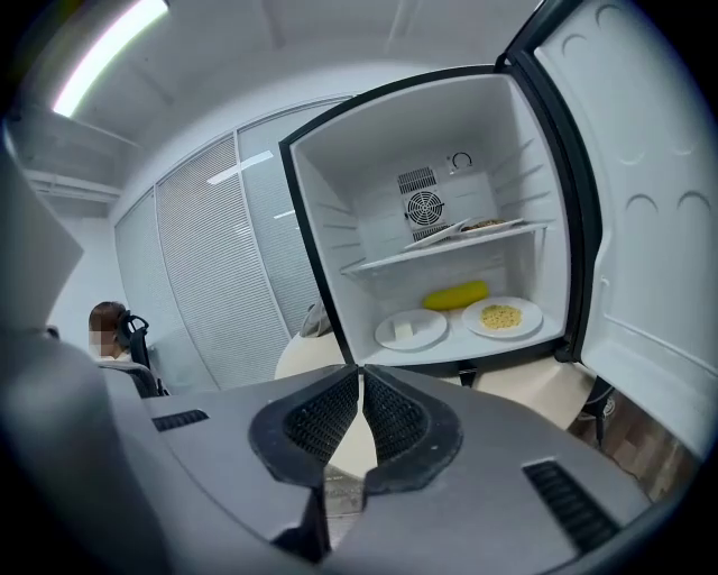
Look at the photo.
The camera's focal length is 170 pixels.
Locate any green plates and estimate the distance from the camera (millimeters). I don't see any green plates in this image.
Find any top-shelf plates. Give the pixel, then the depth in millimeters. column 466, row 228, 251 millimeters
